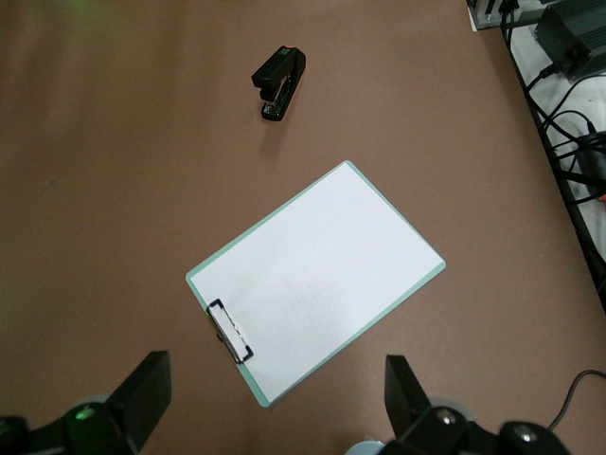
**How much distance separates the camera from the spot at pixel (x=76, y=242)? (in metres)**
0.597 metres, roughly.

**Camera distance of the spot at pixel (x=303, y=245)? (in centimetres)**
It's about 53.7 centimetres away.

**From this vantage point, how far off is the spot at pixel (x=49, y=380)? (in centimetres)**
About 51.5 centimetres from the camera.

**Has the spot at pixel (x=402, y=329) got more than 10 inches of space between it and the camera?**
yes

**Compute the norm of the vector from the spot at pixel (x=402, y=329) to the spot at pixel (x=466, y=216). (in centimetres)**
Roughly 18.7 centimetres in a straight line.

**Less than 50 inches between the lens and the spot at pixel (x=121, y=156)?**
yes

